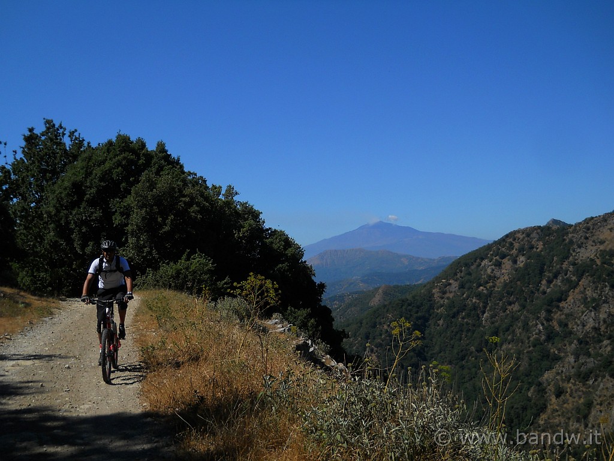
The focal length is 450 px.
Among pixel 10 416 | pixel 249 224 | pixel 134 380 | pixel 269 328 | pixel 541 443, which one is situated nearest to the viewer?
pixel 541 443

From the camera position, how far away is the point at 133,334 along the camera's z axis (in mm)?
10297

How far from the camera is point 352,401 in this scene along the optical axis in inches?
168

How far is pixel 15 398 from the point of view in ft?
19.7

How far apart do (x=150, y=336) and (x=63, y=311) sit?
22.0 feet

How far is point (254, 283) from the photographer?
747 centimetres

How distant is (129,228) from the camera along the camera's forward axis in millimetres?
24641

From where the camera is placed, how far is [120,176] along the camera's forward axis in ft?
87.0

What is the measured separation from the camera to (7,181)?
32.2 m

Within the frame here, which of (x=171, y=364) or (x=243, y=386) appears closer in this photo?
(x=243, y=386)

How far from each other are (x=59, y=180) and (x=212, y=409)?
26420 mm

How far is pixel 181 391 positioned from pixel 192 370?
660 millimetres

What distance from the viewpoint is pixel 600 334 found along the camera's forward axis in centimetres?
6297

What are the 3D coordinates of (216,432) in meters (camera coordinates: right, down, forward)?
(-0.93, 2.08, 4.64)

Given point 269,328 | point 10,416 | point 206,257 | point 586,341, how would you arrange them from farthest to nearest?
point 586,341 → point 206,257 → point 269,328 → point 10,416

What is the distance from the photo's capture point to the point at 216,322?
28.1 feet

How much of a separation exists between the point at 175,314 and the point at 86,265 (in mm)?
18398

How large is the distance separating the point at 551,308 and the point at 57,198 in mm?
74859

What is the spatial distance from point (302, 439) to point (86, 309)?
13.3 m

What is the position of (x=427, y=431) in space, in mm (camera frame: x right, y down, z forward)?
(1046, 1750, 3924)

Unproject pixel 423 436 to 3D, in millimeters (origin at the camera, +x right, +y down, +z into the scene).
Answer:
(1002, 1765, 3877)

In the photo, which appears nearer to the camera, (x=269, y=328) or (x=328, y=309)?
(x=269, y=328)

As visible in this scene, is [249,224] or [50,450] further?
[249,224]
